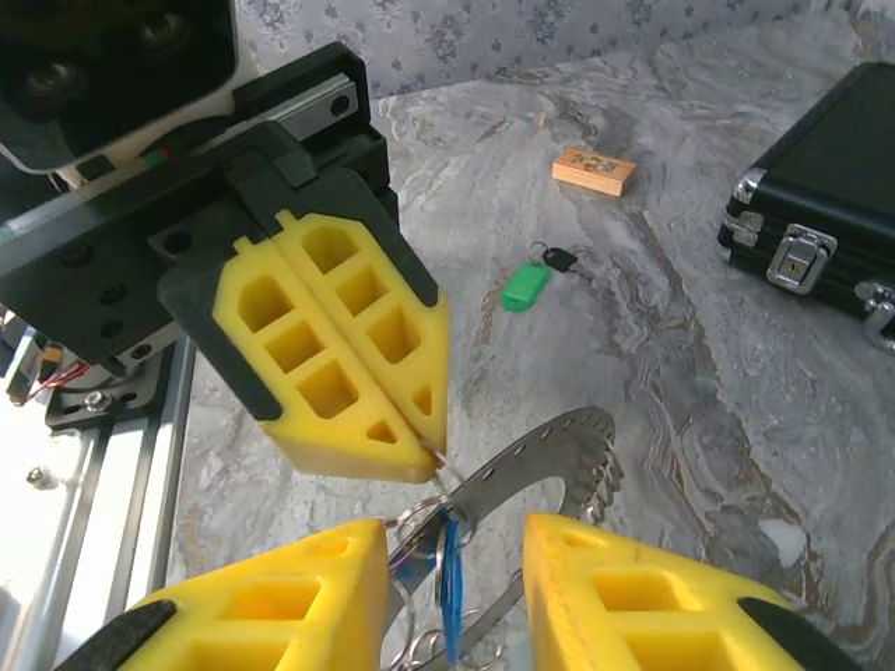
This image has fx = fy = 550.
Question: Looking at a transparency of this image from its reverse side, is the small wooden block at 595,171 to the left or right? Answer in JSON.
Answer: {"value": "left"}

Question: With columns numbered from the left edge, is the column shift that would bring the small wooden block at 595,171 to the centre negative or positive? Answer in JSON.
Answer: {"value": "negative"}

